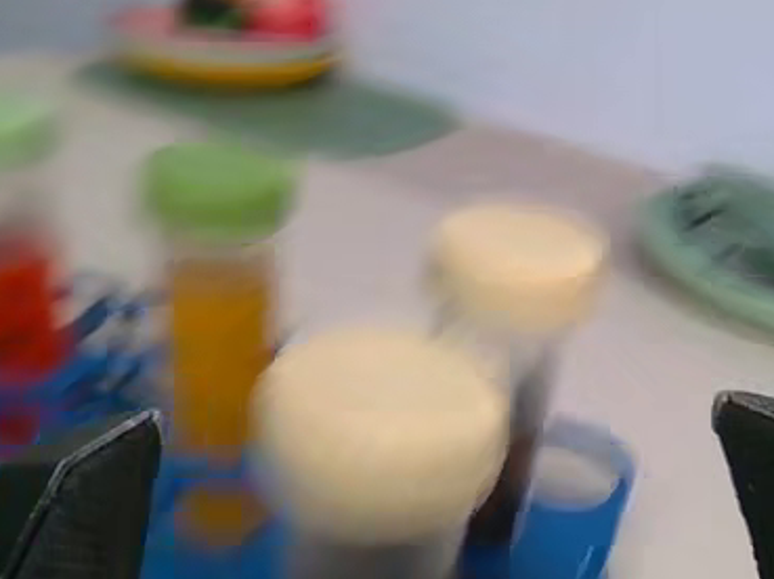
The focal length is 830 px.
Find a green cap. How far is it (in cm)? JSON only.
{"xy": [210, 189], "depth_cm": 17.0}
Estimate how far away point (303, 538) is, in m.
0.11
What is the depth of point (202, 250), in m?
0.17
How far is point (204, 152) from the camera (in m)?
0.19
